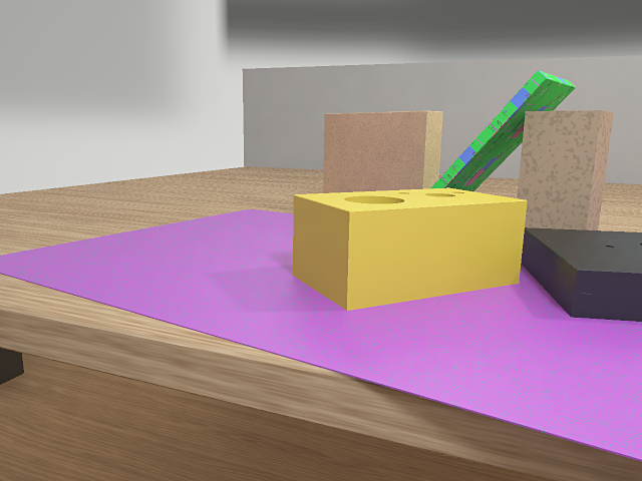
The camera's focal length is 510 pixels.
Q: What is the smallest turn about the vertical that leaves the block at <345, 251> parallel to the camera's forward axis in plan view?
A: About 64 degrees
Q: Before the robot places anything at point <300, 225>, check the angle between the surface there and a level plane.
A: About 90 degrees
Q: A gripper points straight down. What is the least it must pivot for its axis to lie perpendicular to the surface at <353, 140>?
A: About 90 degrees
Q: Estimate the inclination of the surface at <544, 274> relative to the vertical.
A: About 0 degrees
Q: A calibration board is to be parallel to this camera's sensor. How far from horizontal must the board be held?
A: About 78 degrees
